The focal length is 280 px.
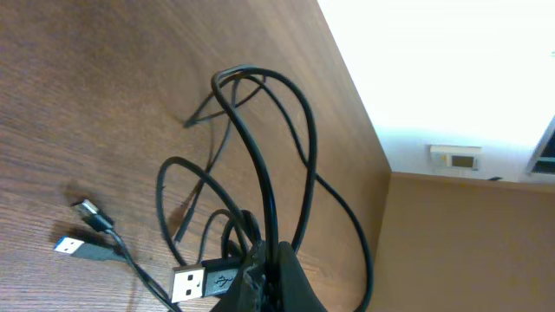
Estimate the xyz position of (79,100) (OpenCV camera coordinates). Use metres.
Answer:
(-0.141, -0.040, 0.198)

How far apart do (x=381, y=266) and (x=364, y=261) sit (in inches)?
5.25

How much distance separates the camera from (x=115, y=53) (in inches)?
8.50

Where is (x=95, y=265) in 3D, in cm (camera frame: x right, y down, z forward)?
(-14.1, 8.5, 21.6)

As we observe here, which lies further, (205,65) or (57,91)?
(205,65)

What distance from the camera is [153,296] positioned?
26.0 cm

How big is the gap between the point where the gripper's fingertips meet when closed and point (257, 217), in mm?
295

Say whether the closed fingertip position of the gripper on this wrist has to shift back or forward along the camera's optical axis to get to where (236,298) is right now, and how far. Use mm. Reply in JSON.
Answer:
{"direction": "back", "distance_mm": 35}

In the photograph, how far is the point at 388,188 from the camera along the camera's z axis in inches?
39.51

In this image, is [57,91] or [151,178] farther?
[151,178]

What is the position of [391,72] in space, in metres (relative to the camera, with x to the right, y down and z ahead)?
(0.234, -0.174, 0.578)

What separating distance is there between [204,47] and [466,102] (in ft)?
1.854

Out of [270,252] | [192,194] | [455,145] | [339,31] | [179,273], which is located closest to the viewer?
[270,252]

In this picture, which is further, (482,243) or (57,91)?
(482,243)

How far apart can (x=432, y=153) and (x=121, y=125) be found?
2.754 feet

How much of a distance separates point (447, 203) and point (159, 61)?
0.963 meters

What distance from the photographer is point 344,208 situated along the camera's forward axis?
657 mm

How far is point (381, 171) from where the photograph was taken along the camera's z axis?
2.961 feet

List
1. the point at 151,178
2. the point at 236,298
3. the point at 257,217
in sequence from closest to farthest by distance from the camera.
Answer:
the point at 236,298, the point at 151,178, the point at 257,217

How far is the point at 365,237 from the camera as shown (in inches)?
32.33

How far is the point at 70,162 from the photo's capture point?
0.646ft

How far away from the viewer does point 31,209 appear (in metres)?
0.181

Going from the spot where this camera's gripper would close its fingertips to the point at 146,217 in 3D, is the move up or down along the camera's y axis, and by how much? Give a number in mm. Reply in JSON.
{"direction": "down", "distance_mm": 21}

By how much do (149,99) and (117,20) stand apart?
63 millimetres

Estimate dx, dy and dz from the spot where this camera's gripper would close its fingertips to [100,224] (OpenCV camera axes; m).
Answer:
(-0.133, 0.018, 0.115)

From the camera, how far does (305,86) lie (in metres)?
0.462

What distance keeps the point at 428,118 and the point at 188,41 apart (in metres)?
0.612
